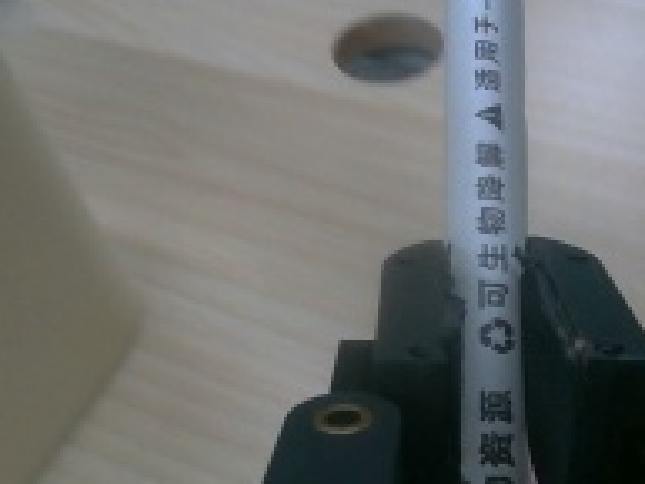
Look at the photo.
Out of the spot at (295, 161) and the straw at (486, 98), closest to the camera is the straw at (486, 98).
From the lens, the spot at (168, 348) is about 24.3 centimeters away.
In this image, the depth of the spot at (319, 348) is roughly 23.3 centimeters.
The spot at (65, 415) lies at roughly 22.5 centimeters from the camera.
